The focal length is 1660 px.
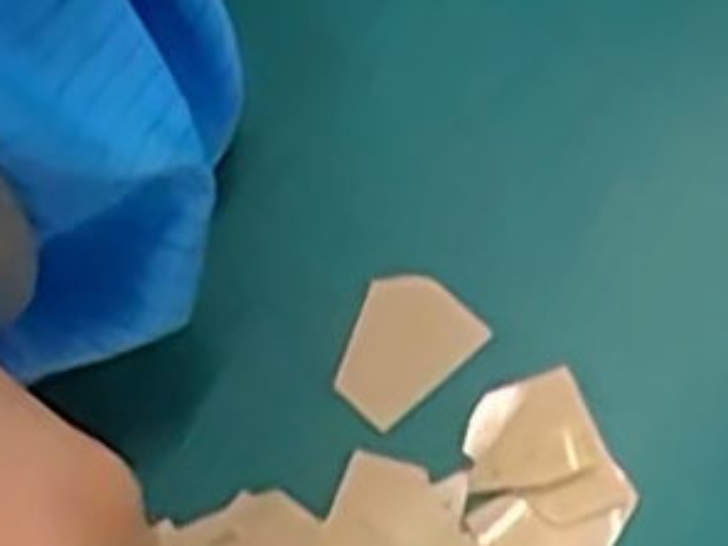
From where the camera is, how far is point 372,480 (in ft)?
0.999

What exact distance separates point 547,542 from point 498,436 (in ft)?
0.072

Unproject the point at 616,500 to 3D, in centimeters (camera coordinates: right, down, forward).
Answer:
(4.6, 4.1, 30.0)

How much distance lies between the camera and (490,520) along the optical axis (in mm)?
302

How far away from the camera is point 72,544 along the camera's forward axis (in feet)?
0.612

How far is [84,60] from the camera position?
10.87 inches

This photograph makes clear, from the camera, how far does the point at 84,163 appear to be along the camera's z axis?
10.41 inches

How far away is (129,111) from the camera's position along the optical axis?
0.278 metres

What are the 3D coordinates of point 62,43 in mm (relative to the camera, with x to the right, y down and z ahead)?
(-49, -37, 274)

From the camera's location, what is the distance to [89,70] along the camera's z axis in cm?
27.6

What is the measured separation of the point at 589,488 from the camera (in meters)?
0.301

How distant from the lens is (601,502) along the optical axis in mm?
300

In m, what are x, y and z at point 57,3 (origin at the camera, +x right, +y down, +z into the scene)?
(-0.050, -0.044, 0.275)
